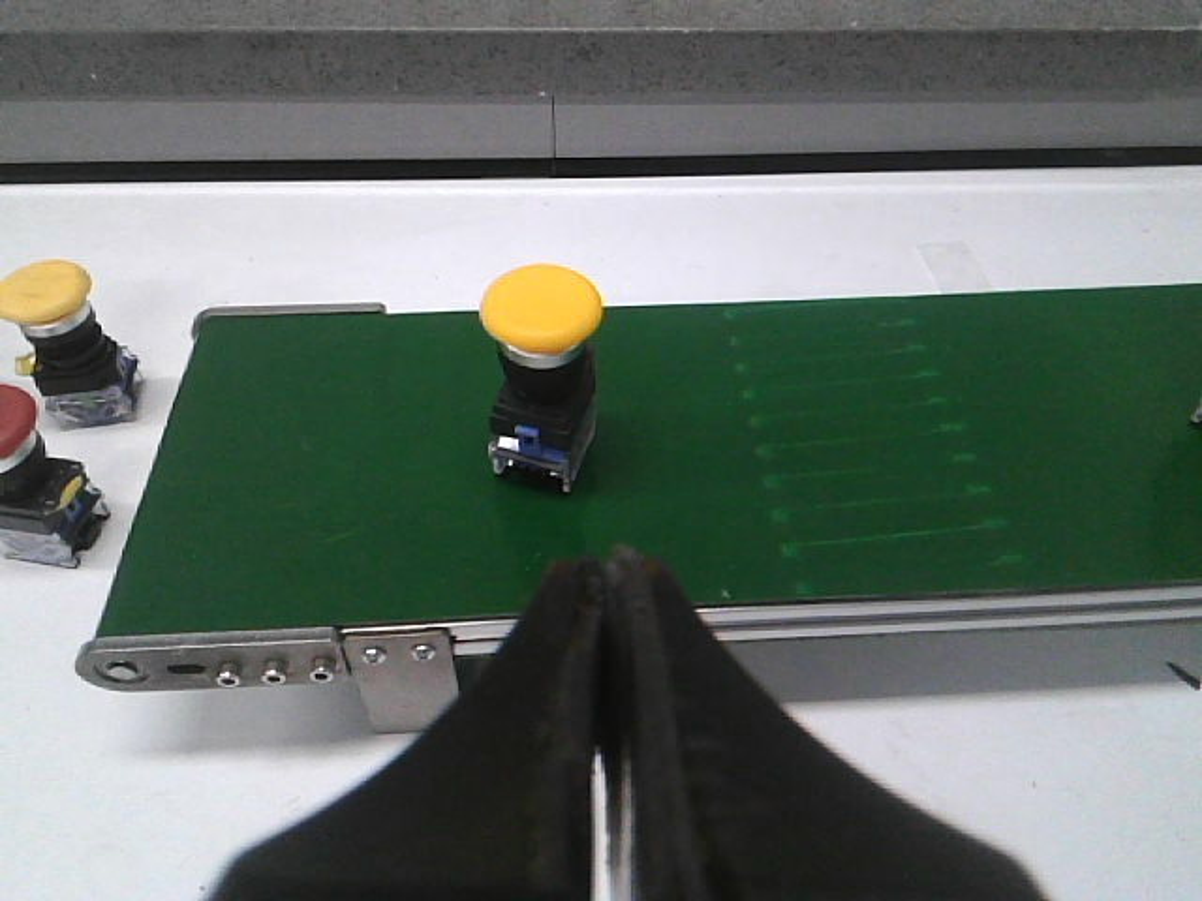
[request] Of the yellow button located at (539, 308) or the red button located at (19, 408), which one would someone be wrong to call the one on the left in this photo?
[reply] the yellow button
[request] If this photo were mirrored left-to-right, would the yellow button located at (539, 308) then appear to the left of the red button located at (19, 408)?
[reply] yes
